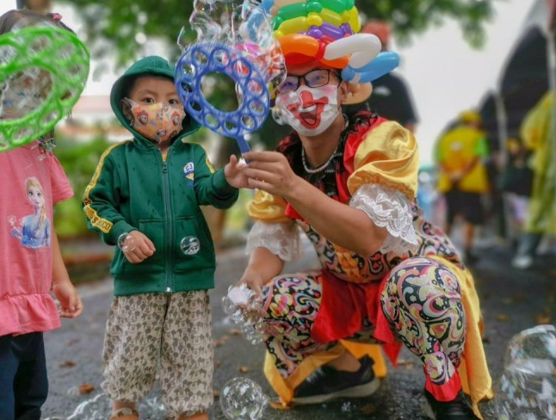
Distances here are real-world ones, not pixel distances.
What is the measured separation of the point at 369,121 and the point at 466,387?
3.43 feet

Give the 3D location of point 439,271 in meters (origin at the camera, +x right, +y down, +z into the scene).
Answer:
(0.57, 0.22, 2.04)

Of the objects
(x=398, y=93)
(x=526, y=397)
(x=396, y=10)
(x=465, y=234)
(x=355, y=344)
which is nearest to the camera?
(x=526, y=397)

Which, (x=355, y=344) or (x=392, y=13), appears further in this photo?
(x=392, y=13)

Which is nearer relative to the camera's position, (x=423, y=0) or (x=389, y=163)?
(x=389, y=163)

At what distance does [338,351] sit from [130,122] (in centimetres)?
133

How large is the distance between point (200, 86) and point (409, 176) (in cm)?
79

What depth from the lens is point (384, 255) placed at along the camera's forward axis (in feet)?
7.39

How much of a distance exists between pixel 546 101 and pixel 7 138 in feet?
20.1

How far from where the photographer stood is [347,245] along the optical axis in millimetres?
2027

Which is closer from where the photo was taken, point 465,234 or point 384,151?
point 384,151

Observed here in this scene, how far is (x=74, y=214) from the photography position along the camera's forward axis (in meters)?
9.31

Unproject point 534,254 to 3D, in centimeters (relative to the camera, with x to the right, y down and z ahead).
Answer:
(306, 53, 692)

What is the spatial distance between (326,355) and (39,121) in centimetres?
158

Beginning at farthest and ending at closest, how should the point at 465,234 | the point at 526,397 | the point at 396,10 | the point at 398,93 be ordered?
the point at 396,10 → the point at 465,234 → the point at 398,93 → the point at 526,397

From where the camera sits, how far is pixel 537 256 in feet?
24.5

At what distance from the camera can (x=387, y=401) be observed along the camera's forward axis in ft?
8.32

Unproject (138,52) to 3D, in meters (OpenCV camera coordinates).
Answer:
(-2.12, -2.40, 8.73)

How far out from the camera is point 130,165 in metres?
2.09

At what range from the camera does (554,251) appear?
7959 millimetres

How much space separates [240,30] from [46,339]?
9.86ft

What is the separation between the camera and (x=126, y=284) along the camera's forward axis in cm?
206

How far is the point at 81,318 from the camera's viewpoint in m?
4.63
